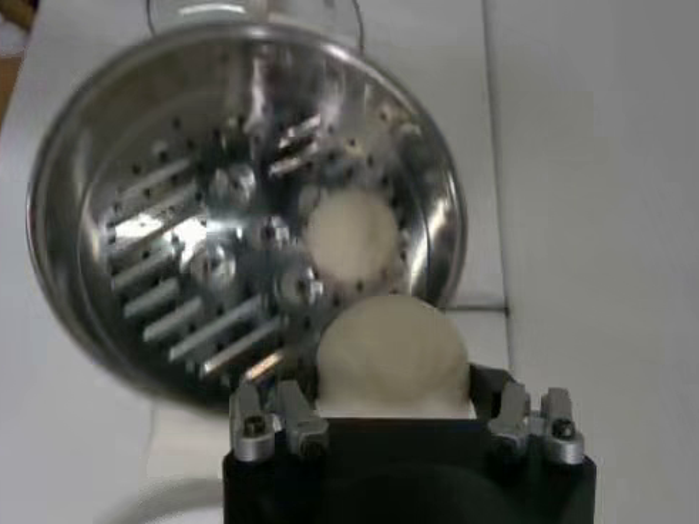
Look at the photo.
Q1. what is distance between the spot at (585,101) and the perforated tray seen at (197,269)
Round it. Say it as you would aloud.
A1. Forty-two centimetres.

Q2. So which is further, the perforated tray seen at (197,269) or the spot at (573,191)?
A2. The spot at (573,191).

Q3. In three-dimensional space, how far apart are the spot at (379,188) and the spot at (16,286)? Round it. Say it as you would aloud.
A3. Thirty-nine centimetres.

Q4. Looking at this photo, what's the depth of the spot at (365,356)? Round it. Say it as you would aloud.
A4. Twenty-three centimetres.

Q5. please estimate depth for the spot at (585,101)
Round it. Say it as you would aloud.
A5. Forty-seven centimetres.

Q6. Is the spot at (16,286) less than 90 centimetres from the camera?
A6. Yes.

